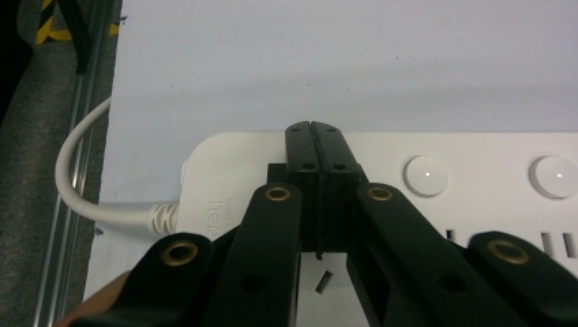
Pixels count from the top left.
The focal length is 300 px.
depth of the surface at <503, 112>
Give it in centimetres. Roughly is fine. The camera is 14 cm from the surface at <503, 112>.
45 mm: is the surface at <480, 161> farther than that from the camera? yes
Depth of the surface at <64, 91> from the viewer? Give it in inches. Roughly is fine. It's about 40 in away.
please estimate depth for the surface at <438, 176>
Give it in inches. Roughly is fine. 4 in or so.
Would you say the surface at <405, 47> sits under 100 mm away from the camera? no
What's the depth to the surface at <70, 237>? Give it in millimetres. Its depth is about 864 mm.
